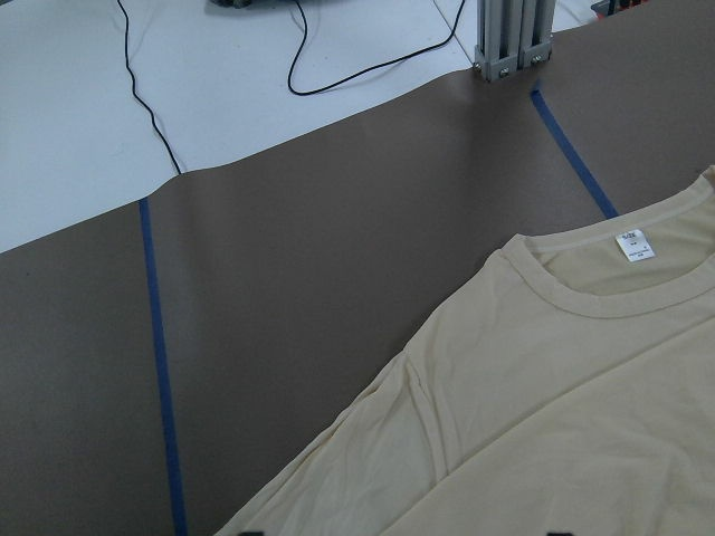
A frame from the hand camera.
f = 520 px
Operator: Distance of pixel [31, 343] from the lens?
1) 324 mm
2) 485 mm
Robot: 2)
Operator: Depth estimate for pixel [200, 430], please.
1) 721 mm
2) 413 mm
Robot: 2)
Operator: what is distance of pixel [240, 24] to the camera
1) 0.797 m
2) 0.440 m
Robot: 1)
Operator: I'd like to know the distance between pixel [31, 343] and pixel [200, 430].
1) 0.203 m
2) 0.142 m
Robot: 1)
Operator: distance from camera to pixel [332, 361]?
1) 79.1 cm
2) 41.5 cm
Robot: 2)
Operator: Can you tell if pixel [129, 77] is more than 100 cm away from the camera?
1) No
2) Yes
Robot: 1)
